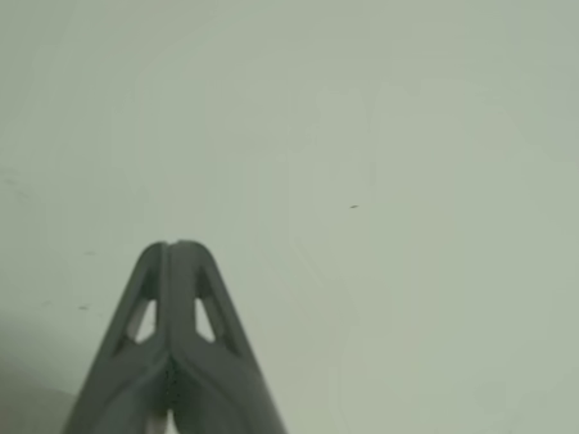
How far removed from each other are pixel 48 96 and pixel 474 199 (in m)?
0.445

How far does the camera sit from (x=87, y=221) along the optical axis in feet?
2.208

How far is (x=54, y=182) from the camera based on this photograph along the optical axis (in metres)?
0.641

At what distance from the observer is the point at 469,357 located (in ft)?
2.550

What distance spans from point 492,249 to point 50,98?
48.8 cm

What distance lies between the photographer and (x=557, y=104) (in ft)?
2.064

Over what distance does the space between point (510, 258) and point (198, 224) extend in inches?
13.22

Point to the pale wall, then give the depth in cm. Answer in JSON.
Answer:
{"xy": [497, 73], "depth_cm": 61.6}

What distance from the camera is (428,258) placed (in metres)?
0.715

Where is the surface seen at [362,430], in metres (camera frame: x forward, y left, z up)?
(0.827, -0.094, -0.278)

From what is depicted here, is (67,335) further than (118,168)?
Yes

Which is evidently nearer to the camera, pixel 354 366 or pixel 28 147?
pixel 28 147

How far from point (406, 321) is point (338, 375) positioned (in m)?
0.113

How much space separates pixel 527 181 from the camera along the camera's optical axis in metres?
0.673

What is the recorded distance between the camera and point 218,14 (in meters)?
0.580

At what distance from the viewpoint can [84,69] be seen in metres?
0.584

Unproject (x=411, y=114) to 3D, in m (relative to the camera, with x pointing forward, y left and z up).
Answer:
(0.644, -0.116, 0.099)
